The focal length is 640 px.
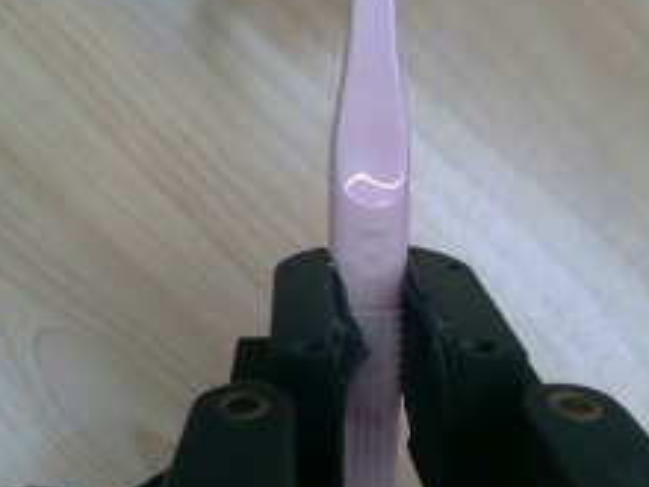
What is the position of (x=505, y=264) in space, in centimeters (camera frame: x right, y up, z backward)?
(5.3, -0.6, -18.7)

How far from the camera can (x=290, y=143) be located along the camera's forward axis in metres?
0.194

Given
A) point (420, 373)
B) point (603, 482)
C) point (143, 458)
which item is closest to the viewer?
point (603, 482)

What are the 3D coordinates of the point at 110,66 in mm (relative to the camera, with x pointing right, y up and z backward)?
(-66, 55, -199)

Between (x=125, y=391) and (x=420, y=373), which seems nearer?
(x=420, y=373)

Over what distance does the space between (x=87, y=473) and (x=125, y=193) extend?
0.276 ft

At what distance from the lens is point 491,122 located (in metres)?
0.192

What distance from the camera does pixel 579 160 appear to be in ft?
0.624

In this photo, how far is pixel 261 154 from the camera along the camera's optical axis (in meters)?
0.194

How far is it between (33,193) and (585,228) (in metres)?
0.166

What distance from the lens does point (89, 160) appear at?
196 mm

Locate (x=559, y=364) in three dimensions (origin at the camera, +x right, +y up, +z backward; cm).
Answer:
(6.7, -3.5, -18.3)

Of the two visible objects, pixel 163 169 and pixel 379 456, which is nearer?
pixel 379 456

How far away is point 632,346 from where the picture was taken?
183 mm

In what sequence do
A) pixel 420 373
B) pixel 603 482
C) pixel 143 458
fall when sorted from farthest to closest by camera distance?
pixel 143 458 → pixel 420 373 → pixel 603 482

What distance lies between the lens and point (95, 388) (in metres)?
0.188

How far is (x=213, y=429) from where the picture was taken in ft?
0.214

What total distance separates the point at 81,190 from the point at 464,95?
119 mm

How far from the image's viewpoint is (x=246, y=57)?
0.198 meters

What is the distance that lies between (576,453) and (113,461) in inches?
6.14

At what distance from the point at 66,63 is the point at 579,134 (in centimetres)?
15.8
